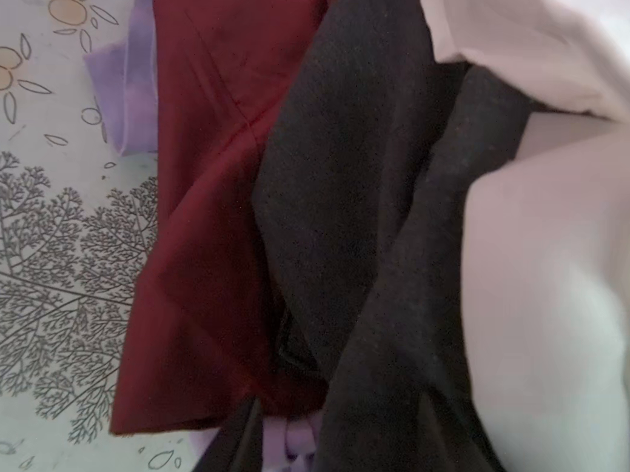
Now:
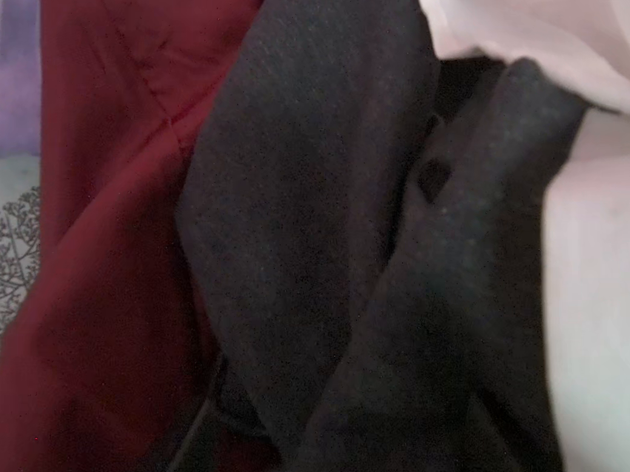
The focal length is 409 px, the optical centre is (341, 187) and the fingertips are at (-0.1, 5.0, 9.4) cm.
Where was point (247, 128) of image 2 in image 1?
[306, 129]
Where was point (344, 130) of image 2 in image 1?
[382, 129]
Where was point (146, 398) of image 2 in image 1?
[234, 332]
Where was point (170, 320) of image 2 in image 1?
[250, 275]
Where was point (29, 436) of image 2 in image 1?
[161, 345]
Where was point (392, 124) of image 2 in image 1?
[412, 123]
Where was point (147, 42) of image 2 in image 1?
[231, 63]
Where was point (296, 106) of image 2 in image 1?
[344, 111]
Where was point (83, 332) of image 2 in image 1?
[191, 279]
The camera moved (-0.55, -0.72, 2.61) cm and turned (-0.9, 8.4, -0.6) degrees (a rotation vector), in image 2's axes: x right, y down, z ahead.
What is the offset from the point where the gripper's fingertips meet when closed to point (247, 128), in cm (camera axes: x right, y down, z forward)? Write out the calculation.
Same point in image 1: (306, 129)
Lens distortion: small, but non-square pixels can throw off triangulation
Depth by eye ≈ 9.7 cm
Right of the camera = (x - centre x) · depth / focal length = (247 - 341) · 9.7 / 409 = -2.2 cm
Down from the camera = (y - centre y) · depth / focal length = (128 - 187) · 9.7 / 409 = -1.4 cm
From the fingertips = (right, down, depth) - fingertips = (-2.2, -1.4, 9.7) - (-0.1, 5.0, 9.4) = (-2.1, -6.4, 0.3) cm
Would closing now pinch that exact spot? no
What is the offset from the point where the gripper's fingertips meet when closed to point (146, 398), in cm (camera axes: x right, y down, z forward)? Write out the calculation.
Same point in image 1: (234, 332)
Lens distortion: small
With the camera's turn undone = (234, 332) rotated by (0.9, -8.4, 0.6) degrees = (166, 331)
Shift in y = 331 - 398 = -67 px
Pixels from centre = 331 - 187 = 144 px
Depth = (focal length · move down - pixels from centre · move ahead) / shift = (409 · (-0.72) - 144 · 2.61) / (-67) = (-294.48 - 375.84) / (-67) = -670.32 / (-67) = 10.0 cm
Right of the camera ≈ -4.8 cm
Down from the camera ≈ 4.9 cm
From the fingertips = (right, down, depth) - fingertips = (-4.8, 4.9, 10.0) - (-0.1, 5.0, 9.4) = (-4.7, -0.1, 0.6) cm
Would closing now pinch that exact spot? maybe
